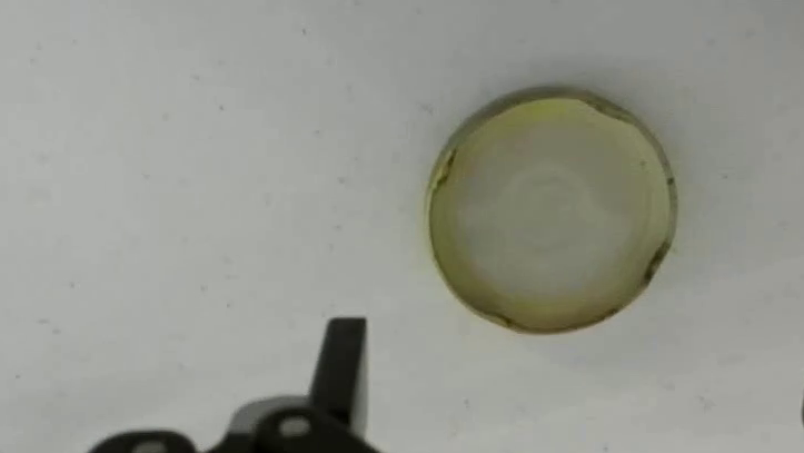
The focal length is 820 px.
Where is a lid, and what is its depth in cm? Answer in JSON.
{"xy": [552, 210], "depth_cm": 22.3}
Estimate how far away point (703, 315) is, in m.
0.237
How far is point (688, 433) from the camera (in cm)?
25.0
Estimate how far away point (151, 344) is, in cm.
23.1
